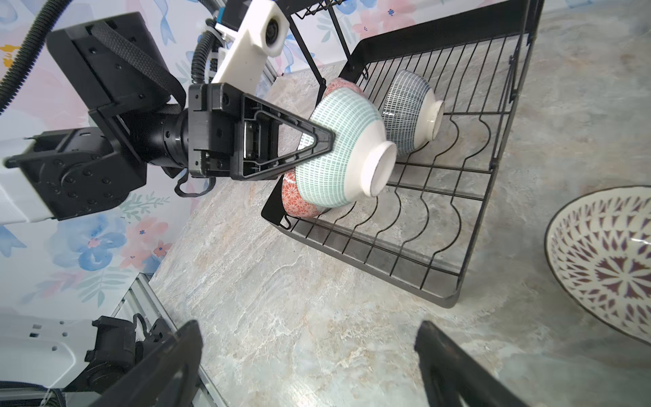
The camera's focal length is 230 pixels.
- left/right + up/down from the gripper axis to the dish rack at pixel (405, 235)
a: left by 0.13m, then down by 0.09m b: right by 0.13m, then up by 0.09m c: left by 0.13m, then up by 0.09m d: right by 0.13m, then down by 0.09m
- d
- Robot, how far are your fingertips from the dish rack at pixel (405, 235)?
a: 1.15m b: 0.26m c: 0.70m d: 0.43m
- b
